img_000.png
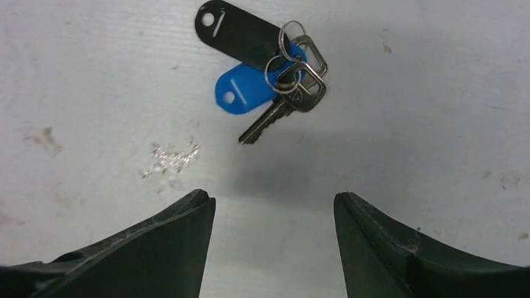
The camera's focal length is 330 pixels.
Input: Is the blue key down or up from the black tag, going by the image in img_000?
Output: down
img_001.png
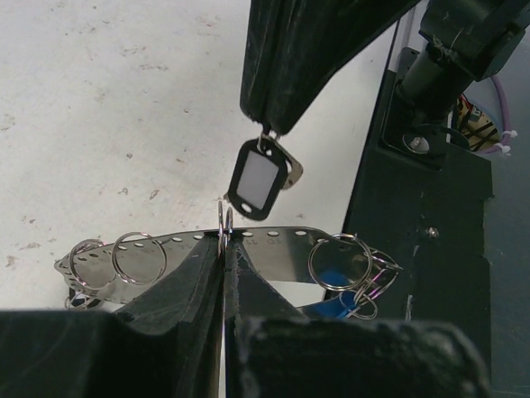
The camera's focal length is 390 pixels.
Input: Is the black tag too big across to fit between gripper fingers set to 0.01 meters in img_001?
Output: yep
